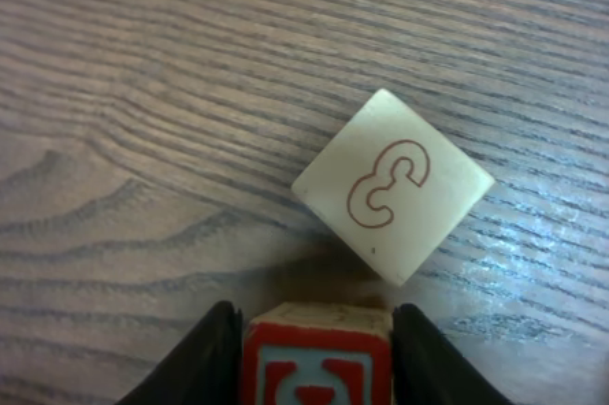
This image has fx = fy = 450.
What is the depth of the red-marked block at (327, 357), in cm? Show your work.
Actual span ≈ 2.6 cm
Endpoints: (242, 357), (390, 357)
Apparent span = 390 - 242 = 148 px
Distance = focal length · actual span / apparent span = 450 · 2.6 / 148 = 7.9 cm
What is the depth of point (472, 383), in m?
0.062
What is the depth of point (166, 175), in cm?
13.0
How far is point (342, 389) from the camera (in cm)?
7.6
